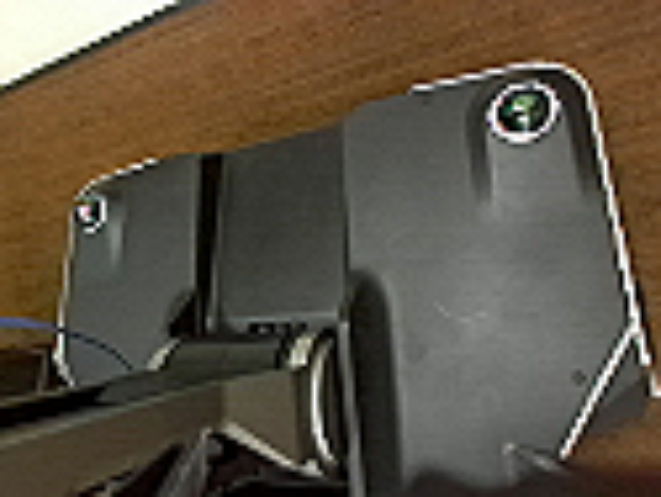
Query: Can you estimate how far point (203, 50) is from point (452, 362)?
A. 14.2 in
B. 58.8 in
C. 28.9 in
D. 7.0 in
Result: C.
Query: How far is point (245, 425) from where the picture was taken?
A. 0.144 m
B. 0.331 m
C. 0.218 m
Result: B.
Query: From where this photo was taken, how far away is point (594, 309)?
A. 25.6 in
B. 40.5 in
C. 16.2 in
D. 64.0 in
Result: C.
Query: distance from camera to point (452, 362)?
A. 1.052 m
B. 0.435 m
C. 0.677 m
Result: B.
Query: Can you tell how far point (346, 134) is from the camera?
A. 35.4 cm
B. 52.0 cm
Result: B.
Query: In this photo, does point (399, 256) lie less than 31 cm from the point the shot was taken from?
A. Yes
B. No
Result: B.
